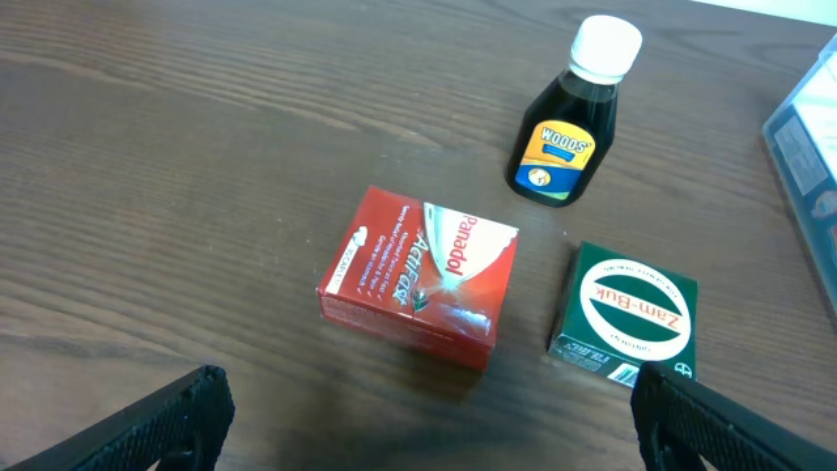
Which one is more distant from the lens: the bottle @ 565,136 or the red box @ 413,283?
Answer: The bottle
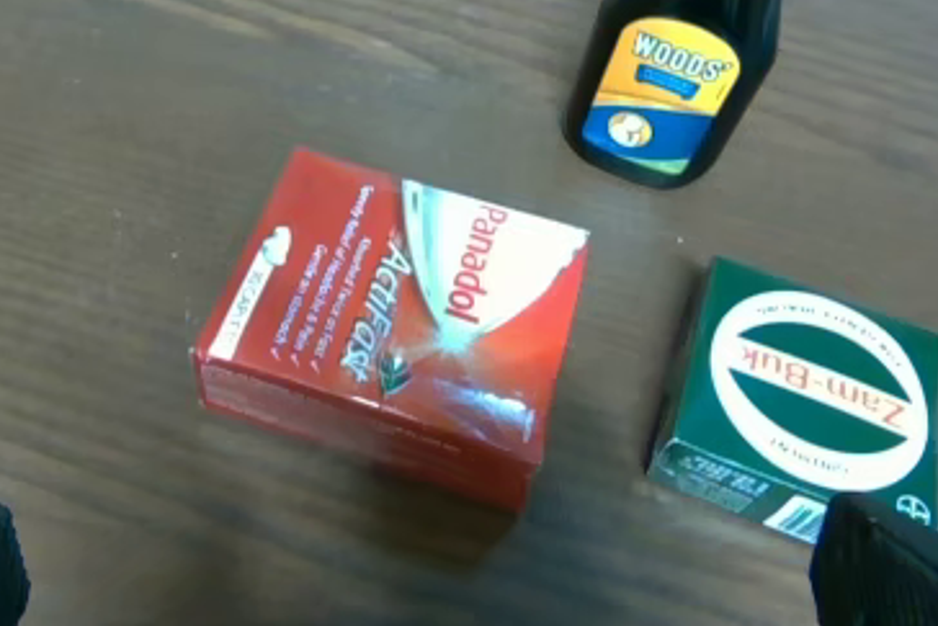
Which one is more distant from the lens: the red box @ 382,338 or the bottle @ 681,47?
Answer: The bottle
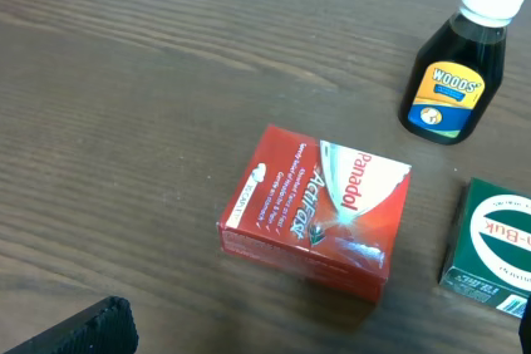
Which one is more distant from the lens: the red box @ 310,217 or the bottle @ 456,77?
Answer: The bottle
